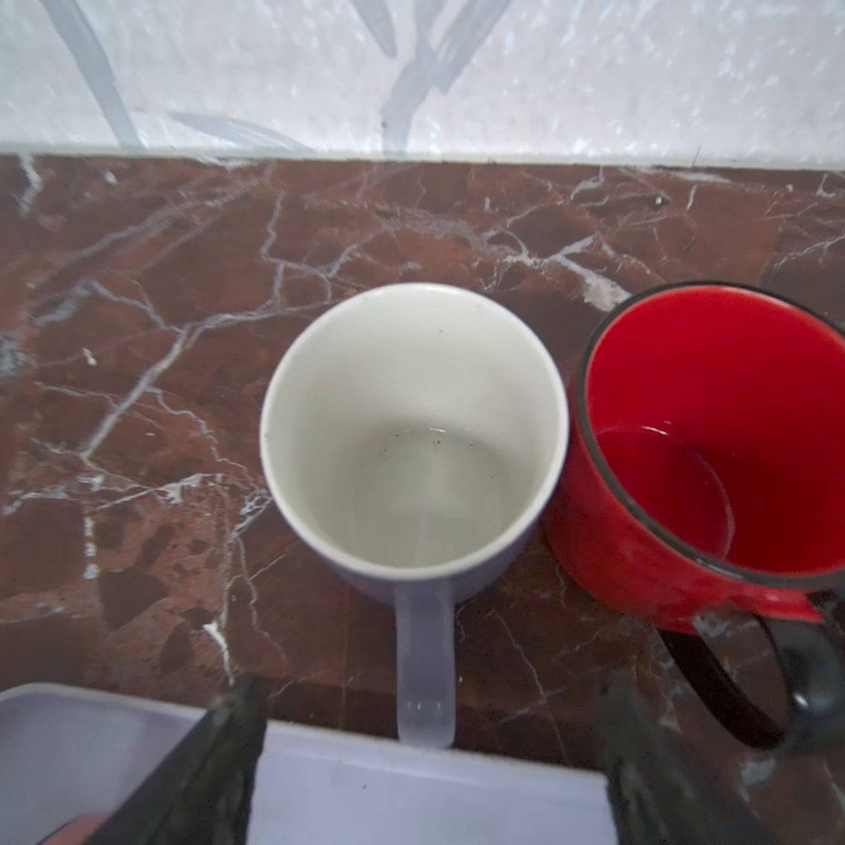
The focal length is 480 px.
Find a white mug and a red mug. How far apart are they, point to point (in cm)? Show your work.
White mug: at (412, 417), depth ≈ 19.9 cm
Red mug: at (736, 488), depth ≈ 19.0 cm
Gap in the image plane ≈ 13.2 cm
Depth gap = 19.9 - 19.0 = 0.9 cm
Total distance = sqrt(gap in the image plane^2 + depth gap^2) = sqrt(13.2^2 + 0.9^2) = 13.2 cm
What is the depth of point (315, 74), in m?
0.313
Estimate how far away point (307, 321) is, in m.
0.261
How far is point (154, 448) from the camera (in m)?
0.231
